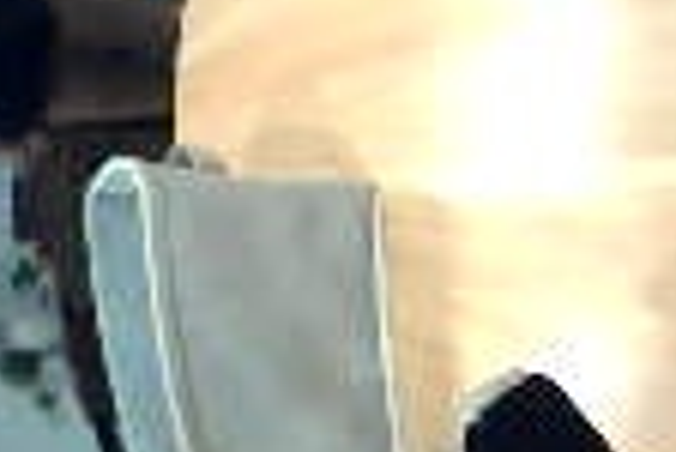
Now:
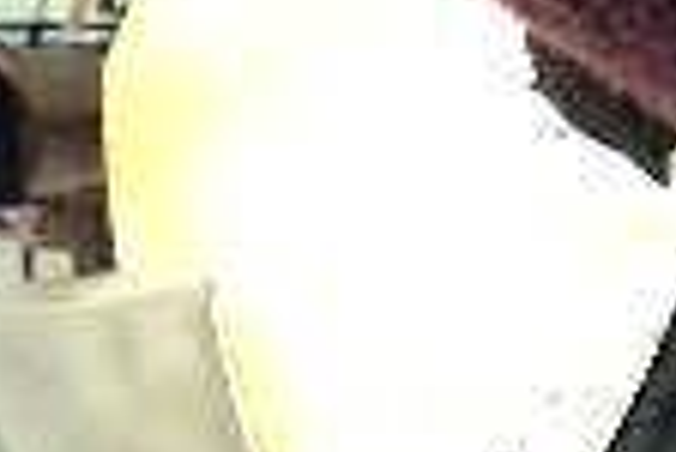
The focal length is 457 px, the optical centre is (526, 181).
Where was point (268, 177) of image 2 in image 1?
[484, 100]
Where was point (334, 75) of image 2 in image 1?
[575, 37]
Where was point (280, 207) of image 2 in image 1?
[496, 122]
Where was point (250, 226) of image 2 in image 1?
[449, 137]
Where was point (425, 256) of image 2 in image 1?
[642, 149]
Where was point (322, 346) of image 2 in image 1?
[522, 221]
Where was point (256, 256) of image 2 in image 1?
[451, 159]
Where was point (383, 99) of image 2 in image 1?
[620, 56]
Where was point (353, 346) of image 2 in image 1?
[558, 215]
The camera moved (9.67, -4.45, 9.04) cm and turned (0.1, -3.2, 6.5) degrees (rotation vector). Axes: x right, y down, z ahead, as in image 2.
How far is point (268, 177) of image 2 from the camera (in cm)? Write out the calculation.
In image 1: (484, 100)
Lens distortion: too large to triangulate
Depth by eye ≈ 18.3 cm
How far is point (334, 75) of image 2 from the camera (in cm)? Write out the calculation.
In image 1: (575, 37)
Lens distortion: too large to triangulate
Depth by eye ≈ 14.9 cm
